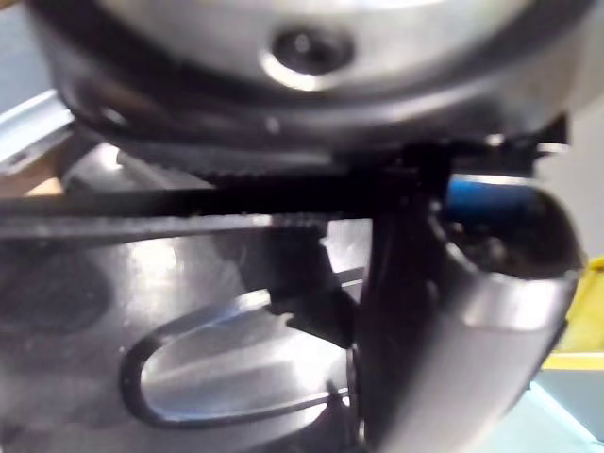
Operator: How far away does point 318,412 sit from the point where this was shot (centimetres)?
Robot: It's roughly 12.4 centimetres from the lens.
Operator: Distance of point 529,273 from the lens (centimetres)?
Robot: 3.6 centimetres.
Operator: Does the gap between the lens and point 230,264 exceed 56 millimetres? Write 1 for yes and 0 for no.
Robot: 1
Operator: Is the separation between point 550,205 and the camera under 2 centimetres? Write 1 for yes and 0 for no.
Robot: 0
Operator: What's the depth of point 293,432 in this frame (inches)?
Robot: It's about 4.9 inches away.
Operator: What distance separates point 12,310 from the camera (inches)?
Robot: 3.0 inches or so.
